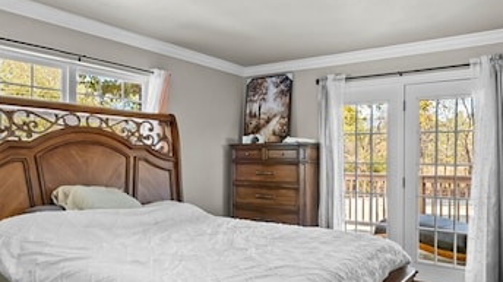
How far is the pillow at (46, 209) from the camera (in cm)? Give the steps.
Edge pixels: (23, 212), (64, 209)
Actual size ≈ 28.1 cm
Apparent size = √((64 - 23)² + (212 - 209)²) = 41 px
Focal length ≈ 420 px
Distance = focal length · actual size / apparent size = 420 · 28.1 / 41 = 287.9 cm
